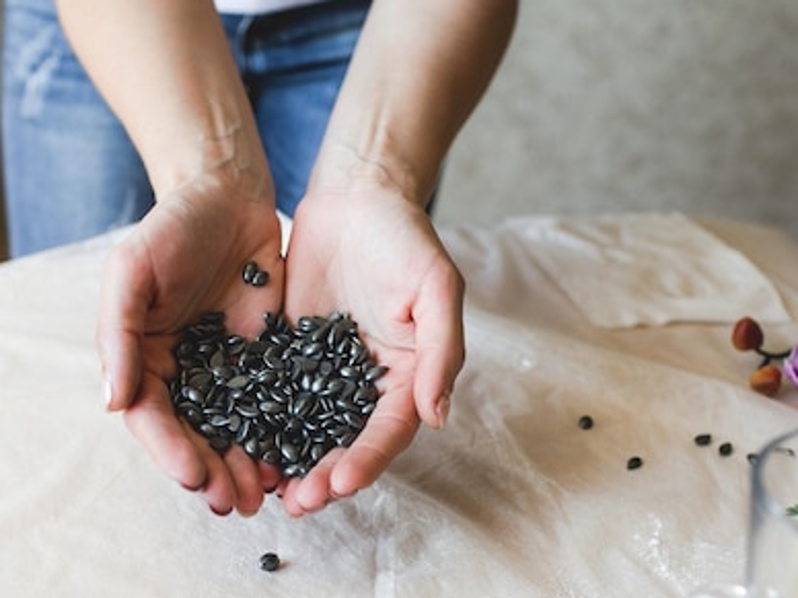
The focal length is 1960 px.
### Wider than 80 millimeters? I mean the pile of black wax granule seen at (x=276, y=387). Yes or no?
Yes.

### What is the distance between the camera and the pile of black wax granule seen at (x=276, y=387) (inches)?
Roughly 41.7 inches.

